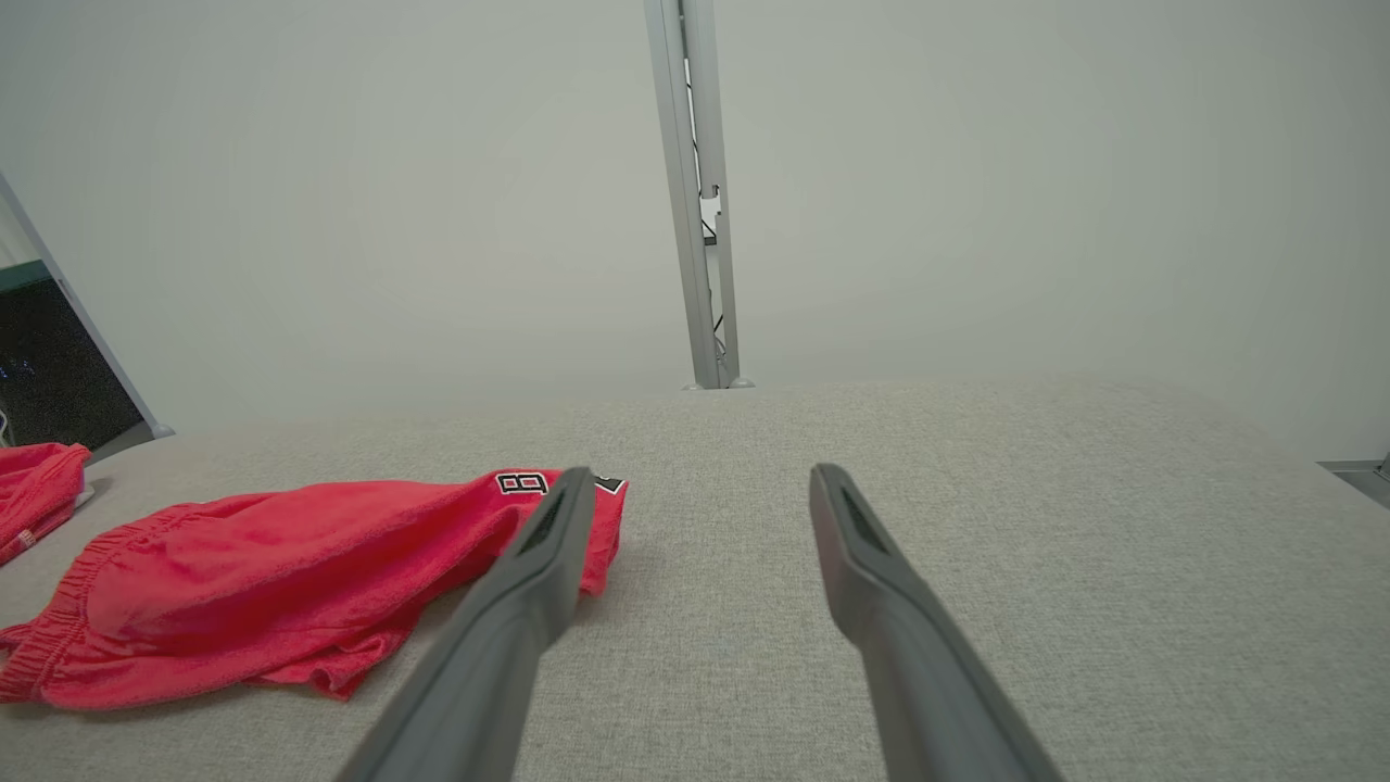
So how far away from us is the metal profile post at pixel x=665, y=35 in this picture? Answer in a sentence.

From the viewpoint of this photo, the metal profile post at pixel x=665, y=35 is 581 mm away.

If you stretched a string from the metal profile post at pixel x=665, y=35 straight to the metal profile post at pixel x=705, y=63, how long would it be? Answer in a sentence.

Going straight from the metal profile post at pixel x=665, y=35 to the metal profile post at pixel x=705, y=63 covers 52 mm.

